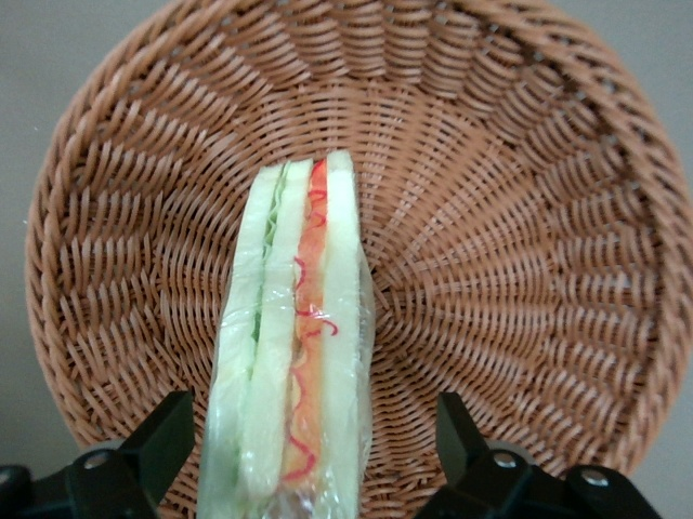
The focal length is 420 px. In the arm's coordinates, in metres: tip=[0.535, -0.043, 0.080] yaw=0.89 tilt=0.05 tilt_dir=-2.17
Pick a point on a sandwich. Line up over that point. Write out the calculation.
Sandwich: at (292, 346)
Where the gripper would land: (318, 399)
Error right in the image ≈ -0.006 m
Error up in the image ≈ 0.028 m
Image right, in the arm's axes = (cos(yaw), sin(yaw)) = (cos(0.89), sin(0.89)) = (0.629, 0.777)
Image up, in the arm's axes = (-sin(yaw), cos(yaw)) = (-0.777, 0.629)
Move = error right × image right + error up × image up = -0.006 × (0.629, 0.777) + 0.028 × (-0.777, 0.629) = (-0.026, 0.013) m
Target = tip + move = (0.535, -0.043) + (-0.026, 0.013) = (0.509, -0.030) m
Distance to move = √((-0.026)² + 0.013²) = 0.029 m
Lined up before moving (within 0.02 m)? 0.029 ≥ 0.02, so no
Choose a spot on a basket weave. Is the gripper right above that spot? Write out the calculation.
Basket weave: at (509, 270)
Where the gripper would land: (318, 399)
Error right in the image ≈ 0.092 m
Error up in the image ≈ 0.039 m
Image right, in the arm's axes = (cos(yaw), sin(yaw)) = (cos(0.89), sin(0.89)) = (0.629, 0.777)
Image up, in the arm's axes = (-sin(yaw), cos(yaw)) = (-0.777, 0.629)
Move = error right × image right + error up × image up = 0.092 × (0.629, 0.777) + 0.039 × (-0.777, 0.629) = (0.028, 0.096) m
Target = tip + move = (0.535, -0.043) + (0.028, 0.096) = (0.563, 0.053) m
Distance to move = √(0.028² + 0.096²) = 0.100 m
Lined up (within 0.02 m)? 0.100 ≥ 0.02, so no
